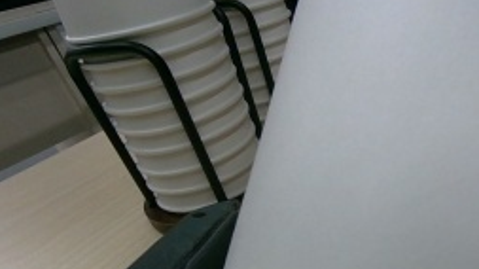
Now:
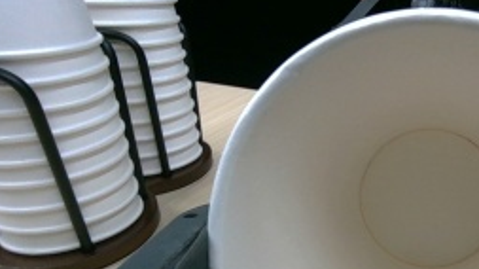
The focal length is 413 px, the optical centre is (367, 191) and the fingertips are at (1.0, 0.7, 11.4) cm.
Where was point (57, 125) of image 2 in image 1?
[187, 91]
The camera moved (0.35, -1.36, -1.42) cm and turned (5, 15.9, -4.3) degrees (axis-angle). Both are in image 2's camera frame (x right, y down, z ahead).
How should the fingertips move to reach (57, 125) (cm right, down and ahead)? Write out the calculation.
Match in image 1: (187, 91)
Lens distortion: small
With the camera's turn undone = (187, 91) rotated by (-5, -15.9, 4.3) degrees = (42, 94)
Disparity in y = 94 − 125 = -31 px
Pixels from centre = 94 − 191 = -97 px
Depth = (focal length × move down − pixels from centre × move ahead) / disparity = (413 × (-1.36) − (-97) × (-1.42)) / (-31) = (-561.68 − 137.74) / (-31) = -699.42 / (-31) = 22.6 cm
Right of the camera ≈ -17.2 cm
Down from the camera ≈ -3.7 cm
Offset = (right, down, depth) − fingertips = (-17.2, -3.7, 22.6) − (1.0, 0.7, 11.4) = (-18.2, -4.4, 11.2) cm
Between the fingers? no
